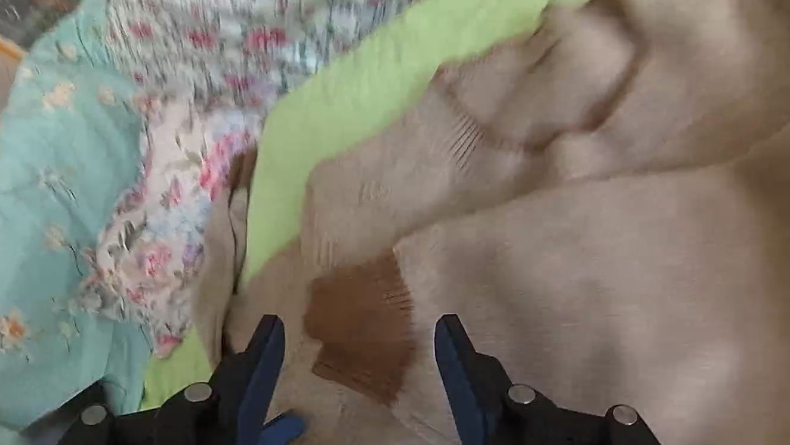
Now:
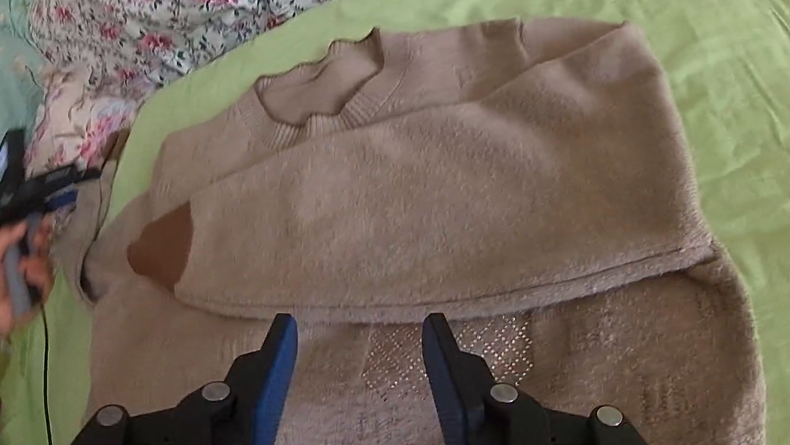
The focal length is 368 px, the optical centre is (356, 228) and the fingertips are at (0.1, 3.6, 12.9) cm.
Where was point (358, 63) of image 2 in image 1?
[605, 41]
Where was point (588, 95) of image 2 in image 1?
out of view
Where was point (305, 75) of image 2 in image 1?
[515, 62]
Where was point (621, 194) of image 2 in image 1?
out of view
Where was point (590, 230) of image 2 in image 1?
out of view
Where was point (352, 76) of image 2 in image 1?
[602, 62]
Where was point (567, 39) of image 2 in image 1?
out of view
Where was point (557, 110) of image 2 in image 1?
out of view
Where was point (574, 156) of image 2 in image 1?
out of view
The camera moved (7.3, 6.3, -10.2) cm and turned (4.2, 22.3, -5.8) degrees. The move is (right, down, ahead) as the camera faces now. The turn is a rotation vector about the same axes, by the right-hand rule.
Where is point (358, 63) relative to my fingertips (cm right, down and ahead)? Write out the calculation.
Same point in image 1: (605, 41)
Lens distortion: too large to triangulate
Estimated depth ≈ 28.1 cm
Right of the camera ≈ 0.2 cm
Down from the camera ≈ -13.6 cm
Offset = (right, down, depth) - fingertips = (0.2, -13.6, 28.1) - (0.1, 3.6, 12.9) = (0.1, -17.2, 15.2) cm
If I closed now, would that point be between the fingertips? no
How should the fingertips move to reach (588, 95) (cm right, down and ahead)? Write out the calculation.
Same point in image 1: out of view, so can't triangulate
Estimated depth ≈ 17.6 cm
Right of the camera ≈ 13.8 cm
Down from the camera ≈ -7.9 cm
Offset = (right, down, depth) - fingertips = (13.8, -7.9, 17.6) - (0.1, 3.6, 12.9) = (13.7, -11.5, 4.7) cm
If I closed now, would that point be between the fingertips? no
